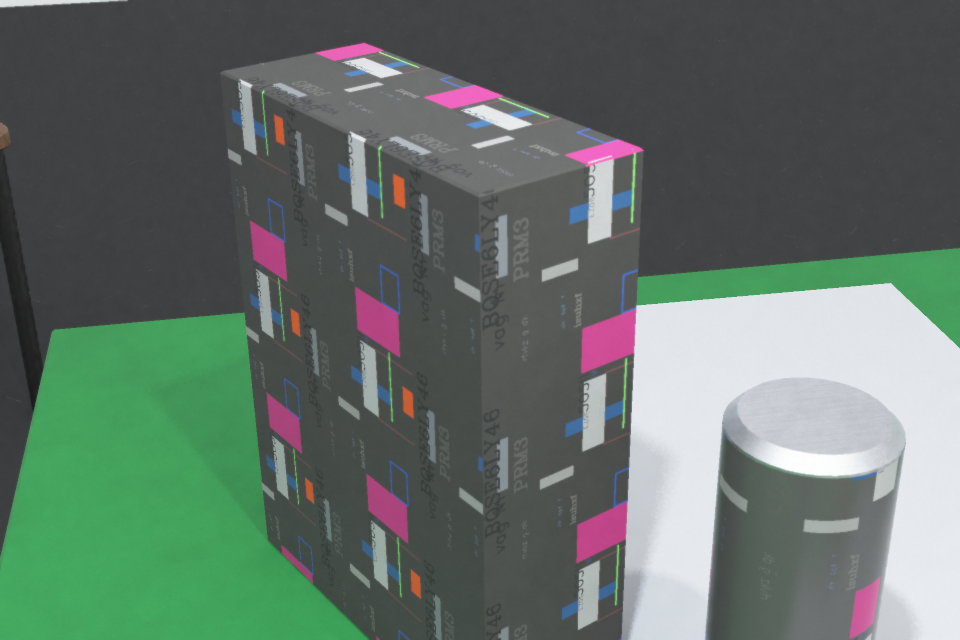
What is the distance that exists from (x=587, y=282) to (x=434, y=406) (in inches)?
2.45

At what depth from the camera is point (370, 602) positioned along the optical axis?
49.7 cm

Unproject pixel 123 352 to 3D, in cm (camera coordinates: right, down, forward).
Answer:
(-19.3, 1.8, 72.2)

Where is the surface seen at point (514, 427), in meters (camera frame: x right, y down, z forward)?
(0.010, 0.033, 0.405)

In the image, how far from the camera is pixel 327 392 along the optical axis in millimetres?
476

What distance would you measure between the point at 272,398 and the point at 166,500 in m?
0.109

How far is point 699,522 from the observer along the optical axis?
22.59 inches

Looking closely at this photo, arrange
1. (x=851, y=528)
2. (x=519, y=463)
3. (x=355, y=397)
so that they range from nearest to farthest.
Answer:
(x=851, y=528)
(x=519, y=463)
(x=355, y=397)

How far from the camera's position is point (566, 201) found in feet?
1.260

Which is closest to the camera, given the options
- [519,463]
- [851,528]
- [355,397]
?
[851,528]

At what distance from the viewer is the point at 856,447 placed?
1.236ft

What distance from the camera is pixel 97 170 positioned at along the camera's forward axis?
308.1 cm

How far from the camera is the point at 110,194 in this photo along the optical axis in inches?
115.86

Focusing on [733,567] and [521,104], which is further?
[521,104]

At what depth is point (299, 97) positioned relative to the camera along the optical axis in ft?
1.458

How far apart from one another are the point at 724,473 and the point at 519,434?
63 mm

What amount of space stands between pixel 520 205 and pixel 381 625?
19.6 centimetres

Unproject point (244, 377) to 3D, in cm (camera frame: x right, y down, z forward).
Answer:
(-12.3, 3.0, 69.5)

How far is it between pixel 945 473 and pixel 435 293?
31.7 cm

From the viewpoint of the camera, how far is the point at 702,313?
0.754 m

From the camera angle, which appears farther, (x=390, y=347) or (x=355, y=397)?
(x=355, y=397)

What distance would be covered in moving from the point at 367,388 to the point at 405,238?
70mm
